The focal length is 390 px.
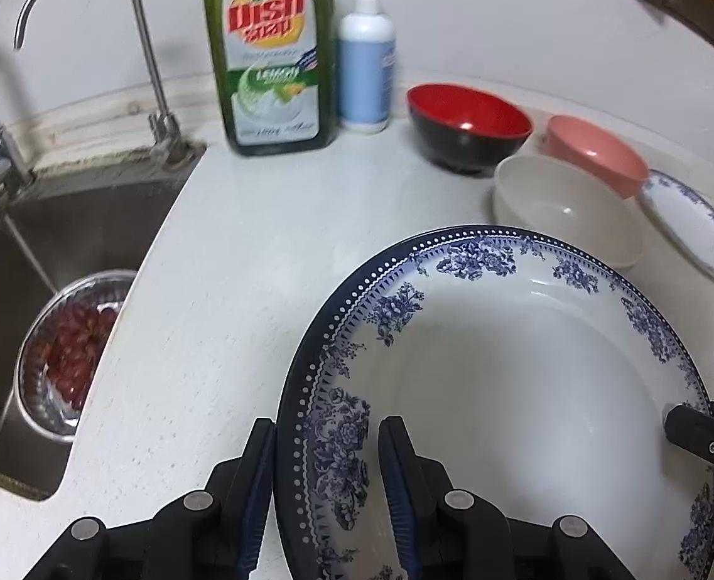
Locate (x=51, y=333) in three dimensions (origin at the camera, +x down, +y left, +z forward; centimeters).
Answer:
(4.4, 37.8, 36.6)

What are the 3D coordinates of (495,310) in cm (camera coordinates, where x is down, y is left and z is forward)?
(0.8, -6.4, 16.9)

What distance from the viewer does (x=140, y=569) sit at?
0.182 feet

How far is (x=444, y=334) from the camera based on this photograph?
155 mm

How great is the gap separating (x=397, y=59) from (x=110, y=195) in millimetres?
343

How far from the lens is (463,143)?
0.923 ft

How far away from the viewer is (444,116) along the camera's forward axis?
34.4 cm

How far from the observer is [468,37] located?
0.339 metres

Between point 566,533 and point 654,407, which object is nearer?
point 566,533

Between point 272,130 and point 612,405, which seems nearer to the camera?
point 612,405

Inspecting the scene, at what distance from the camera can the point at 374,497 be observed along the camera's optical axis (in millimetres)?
103

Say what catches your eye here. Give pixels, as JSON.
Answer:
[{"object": "big patterned plate", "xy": [508, 406]}]

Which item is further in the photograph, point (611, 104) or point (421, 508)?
point (611, 104)

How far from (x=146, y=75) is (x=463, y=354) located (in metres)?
0.452

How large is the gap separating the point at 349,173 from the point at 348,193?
0.100ft

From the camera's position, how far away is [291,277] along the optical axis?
9.47 inches

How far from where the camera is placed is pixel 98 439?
0.527ft

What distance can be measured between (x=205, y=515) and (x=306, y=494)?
0.034 metres
